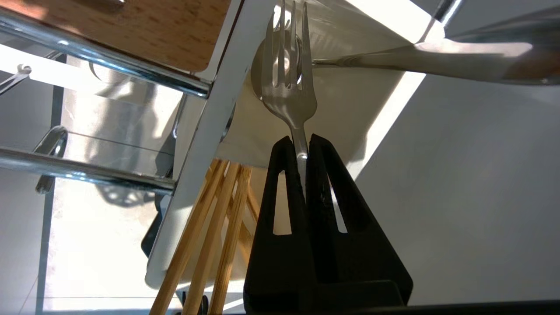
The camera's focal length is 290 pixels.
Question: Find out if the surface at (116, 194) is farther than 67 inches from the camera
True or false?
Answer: false

